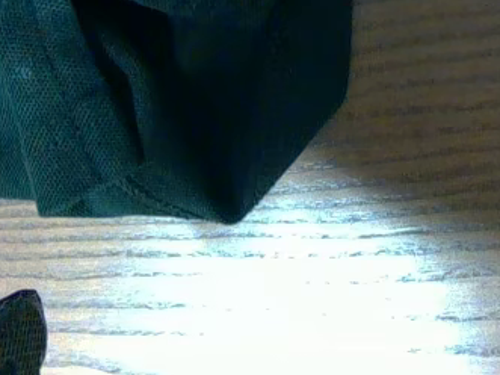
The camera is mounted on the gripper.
- the black cloth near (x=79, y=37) along-axis offset from the jaw tips (cm): 4
- the black cloth sideways distance from gripper (cm; count right as positive): -5
